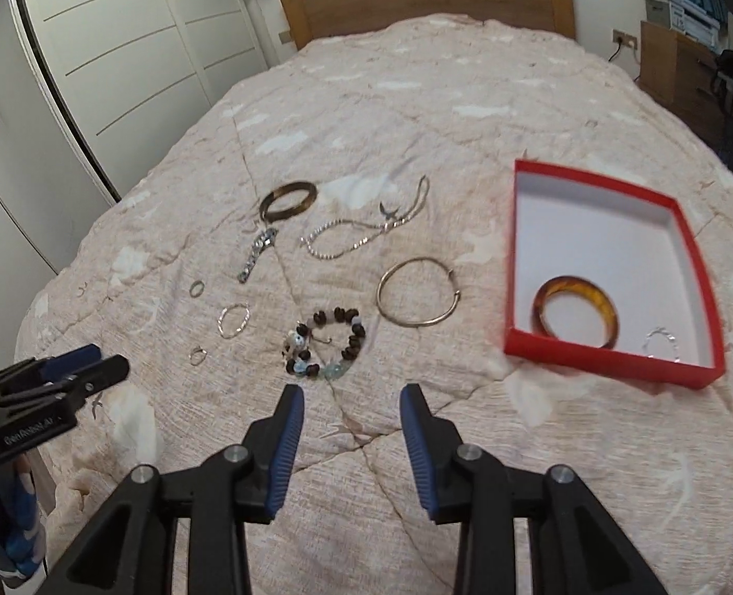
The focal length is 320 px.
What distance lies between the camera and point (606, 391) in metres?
0.161

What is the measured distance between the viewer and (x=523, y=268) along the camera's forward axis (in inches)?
9.80

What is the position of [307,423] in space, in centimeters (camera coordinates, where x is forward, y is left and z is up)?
(21.2, 4.1, -8.9)

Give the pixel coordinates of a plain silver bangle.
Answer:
[418,293]

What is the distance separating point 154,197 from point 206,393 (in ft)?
1.598

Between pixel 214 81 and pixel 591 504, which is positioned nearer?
pixel 591 504

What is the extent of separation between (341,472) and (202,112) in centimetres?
161.7

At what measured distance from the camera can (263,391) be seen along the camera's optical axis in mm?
237

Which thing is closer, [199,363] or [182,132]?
[199,363]

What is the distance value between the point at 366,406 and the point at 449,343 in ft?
0.239

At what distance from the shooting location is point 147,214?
0.462 m

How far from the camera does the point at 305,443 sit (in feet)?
0.665

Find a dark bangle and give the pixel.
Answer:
(287,201)

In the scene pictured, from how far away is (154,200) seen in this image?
0.505 meters

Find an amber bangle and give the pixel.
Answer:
(577, 311)

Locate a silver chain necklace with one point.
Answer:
(357, 231)

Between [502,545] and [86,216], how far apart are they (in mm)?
1320

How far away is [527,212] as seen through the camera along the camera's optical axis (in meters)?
0.289

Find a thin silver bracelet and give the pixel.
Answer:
(662, 342)

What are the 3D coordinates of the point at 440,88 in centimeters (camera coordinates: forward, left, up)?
(58.9, -16.8, 46.2)

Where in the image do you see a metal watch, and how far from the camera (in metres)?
(258, 253), 0.328 metres

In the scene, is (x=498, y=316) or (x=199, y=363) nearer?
(x=498, y=316)

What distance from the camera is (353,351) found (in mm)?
232
